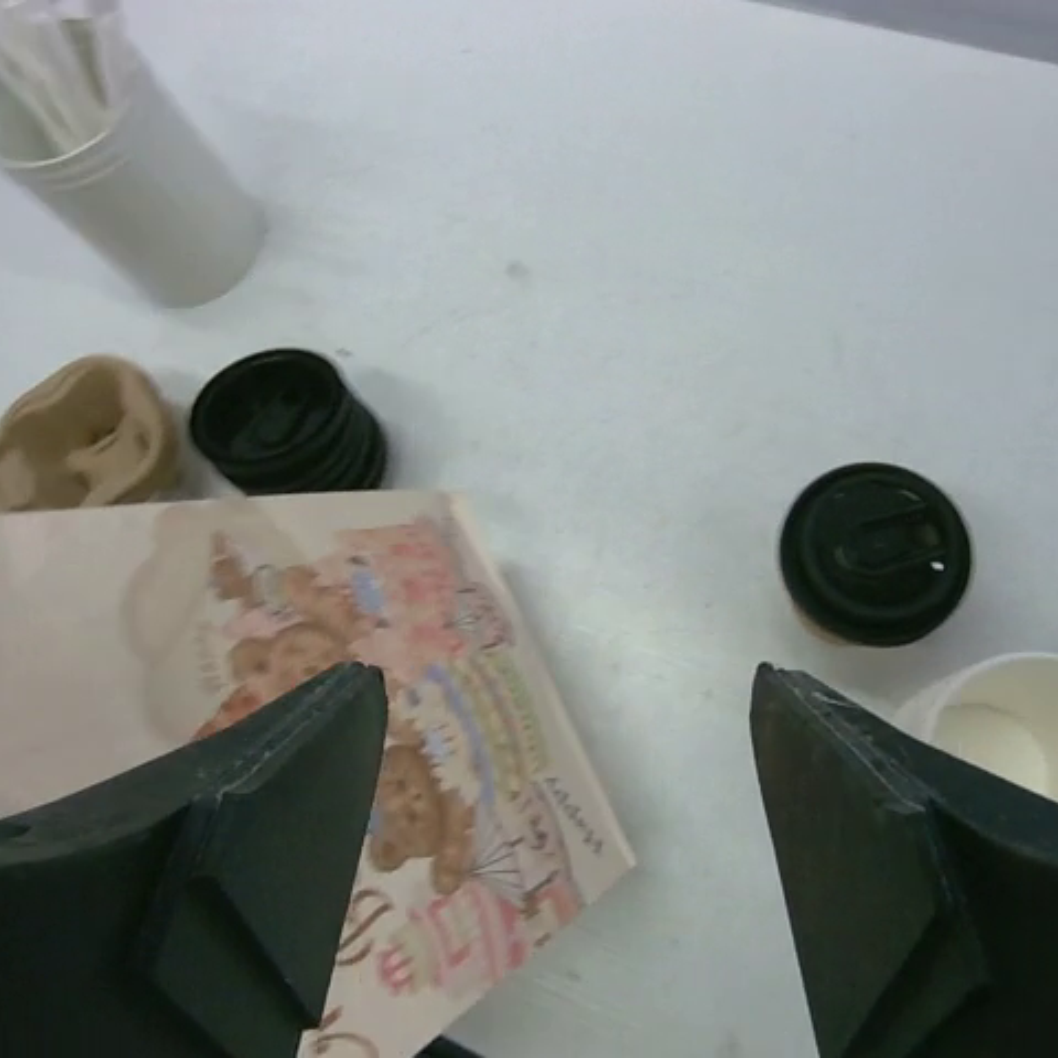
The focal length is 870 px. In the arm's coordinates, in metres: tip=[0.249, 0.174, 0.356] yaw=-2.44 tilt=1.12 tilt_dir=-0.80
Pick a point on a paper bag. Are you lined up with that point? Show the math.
Paper bag: at (419, 728)
Spot straight below the gripper: (647, 710)
Offset right in the image ≈ -0.088 m
Offset up in the image ≈ -0.012 m
Image right, in the arm's axes = (cos(yaw), sin(yaw)) = (cos(-2.44), sin(-2.44)) = (-0.764, -0.645)
Image up, in the arm's axes = (-sin(yaw), cos(yaw)) = (0.645, -0.764)
Move = offset right × image right + offset up × image up = -0.088 × (-0.764, -0.645) + (-0.012) × (0.645, -0.764) = (0.059, 0.066) m
Target = tip + move = (0.249, 0.174) + (0.059, 0.066) = (0.308, 0.240) m
Distance to move = √(0.059² + 0.066²) = 0.089 m
Lined up (within 0.02 m)? 0.089 ≥ 0.02, so no
